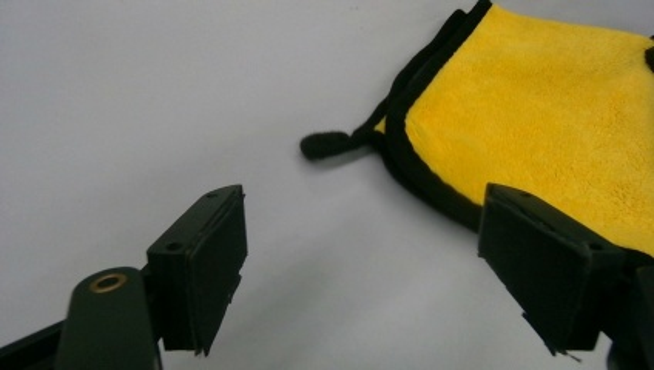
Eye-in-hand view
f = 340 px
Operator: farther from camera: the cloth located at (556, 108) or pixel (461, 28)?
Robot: pixel (461, 28)
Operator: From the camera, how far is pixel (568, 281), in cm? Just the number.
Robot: 6.8
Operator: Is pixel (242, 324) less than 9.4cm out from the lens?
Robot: no
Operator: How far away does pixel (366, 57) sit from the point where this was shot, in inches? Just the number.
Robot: 9.6
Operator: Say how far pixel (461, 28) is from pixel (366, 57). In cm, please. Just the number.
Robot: 7.8
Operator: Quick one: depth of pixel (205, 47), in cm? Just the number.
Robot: 22.7
